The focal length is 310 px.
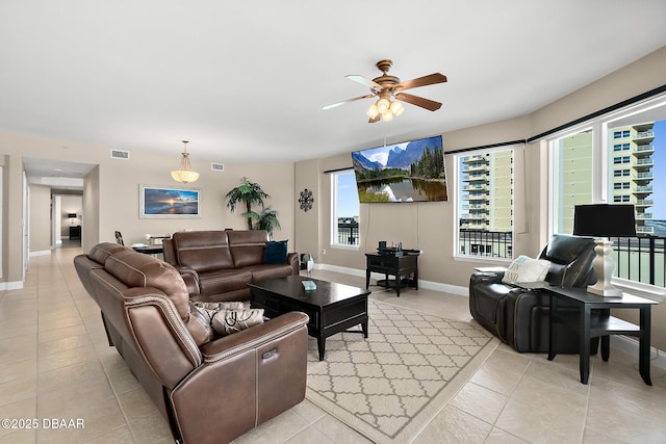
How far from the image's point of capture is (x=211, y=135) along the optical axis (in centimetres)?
526

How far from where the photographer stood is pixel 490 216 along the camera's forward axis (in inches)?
192

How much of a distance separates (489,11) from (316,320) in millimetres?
2672

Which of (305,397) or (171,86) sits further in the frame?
(171,86)

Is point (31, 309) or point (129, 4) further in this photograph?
point (31, 309)

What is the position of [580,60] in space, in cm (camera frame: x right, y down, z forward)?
(222, -145, 280)

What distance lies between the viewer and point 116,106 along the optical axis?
3.91 metres

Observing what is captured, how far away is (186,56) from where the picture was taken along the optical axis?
9.01 ft

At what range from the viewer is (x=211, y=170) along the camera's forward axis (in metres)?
7.41

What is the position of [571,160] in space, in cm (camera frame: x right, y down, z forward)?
(291, -75, 380)

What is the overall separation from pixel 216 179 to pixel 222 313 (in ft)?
20.4

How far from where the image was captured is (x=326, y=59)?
9.13 ft

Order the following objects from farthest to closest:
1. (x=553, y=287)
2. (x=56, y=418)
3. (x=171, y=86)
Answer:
1. (x=171, y=86)
2. (x=553, y=287)
3. (x=56, y=418)

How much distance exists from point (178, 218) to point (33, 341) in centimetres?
412

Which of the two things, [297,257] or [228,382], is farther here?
[297,257]

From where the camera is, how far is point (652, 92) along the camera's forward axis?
2.64m

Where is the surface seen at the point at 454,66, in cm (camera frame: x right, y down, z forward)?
(113, -145, 290)

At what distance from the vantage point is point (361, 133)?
5270mm

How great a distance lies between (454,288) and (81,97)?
223 inches

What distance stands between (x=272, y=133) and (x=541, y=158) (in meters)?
3.95

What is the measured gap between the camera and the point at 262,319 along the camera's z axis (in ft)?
6.36

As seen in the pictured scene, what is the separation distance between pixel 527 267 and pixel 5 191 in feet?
25.7

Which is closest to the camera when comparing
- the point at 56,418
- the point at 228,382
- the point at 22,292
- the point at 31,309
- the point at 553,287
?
the point at 228,382
